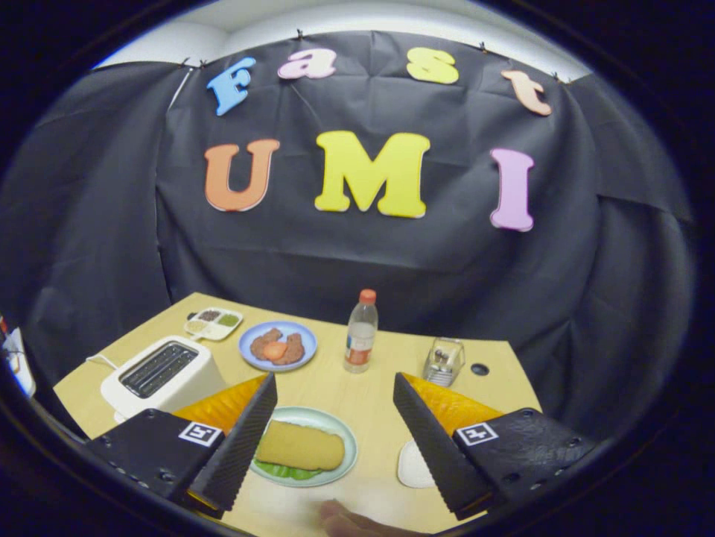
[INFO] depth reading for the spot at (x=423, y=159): 66.6 centimetres
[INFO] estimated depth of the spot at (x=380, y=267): 78.9 centimetres
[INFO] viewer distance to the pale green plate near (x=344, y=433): 31.9 centimetres
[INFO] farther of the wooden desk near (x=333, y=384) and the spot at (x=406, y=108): The spot at (x=406, y=108)
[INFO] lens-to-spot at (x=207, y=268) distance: 82.8 centimetres
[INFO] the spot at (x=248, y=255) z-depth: 82.5 centimetres
